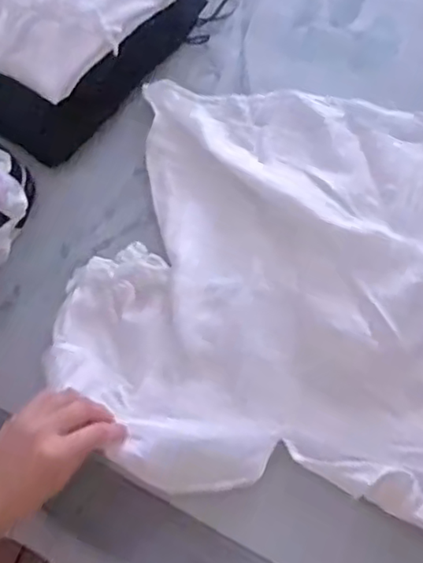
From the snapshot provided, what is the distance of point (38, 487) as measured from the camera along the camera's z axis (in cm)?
56.0

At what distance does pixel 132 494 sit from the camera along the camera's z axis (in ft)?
2.208

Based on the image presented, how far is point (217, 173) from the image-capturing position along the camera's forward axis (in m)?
0.721

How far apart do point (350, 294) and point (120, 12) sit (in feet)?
1.464

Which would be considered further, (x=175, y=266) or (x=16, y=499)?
(x=175, y=266)

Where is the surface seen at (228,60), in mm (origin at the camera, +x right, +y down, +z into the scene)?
(24, -304, 791)

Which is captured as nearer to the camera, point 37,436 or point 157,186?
point 37,436

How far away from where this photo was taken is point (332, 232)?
685mm

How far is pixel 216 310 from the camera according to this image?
2.210 ft

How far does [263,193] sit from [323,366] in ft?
0.684

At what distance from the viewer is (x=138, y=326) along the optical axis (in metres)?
0.667

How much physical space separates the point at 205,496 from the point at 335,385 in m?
0.163

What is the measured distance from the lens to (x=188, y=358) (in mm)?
658

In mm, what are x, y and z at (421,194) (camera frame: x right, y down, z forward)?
(245, -103, 686)

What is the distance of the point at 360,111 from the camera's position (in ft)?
2.461

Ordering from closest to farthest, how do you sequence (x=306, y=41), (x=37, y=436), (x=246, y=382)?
(x=37, y=436) → (x=246, y=382) → (x=306, y=41)

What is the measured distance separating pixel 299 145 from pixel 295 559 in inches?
17.30

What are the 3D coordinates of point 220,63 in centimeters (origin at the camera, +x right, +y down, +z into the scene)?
(1.2, -29.9, 78.9)

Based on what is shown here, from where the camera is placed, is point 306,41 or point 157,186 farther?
point 306,41

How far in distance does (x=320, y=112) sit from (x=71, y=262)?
360 millimetres

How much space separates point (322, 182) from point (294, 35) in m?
0.243

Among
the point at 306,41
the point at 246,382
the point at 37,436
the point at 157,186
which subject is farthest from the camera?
the point at 306,41

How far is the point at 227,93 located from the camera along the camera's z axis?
0.774 m
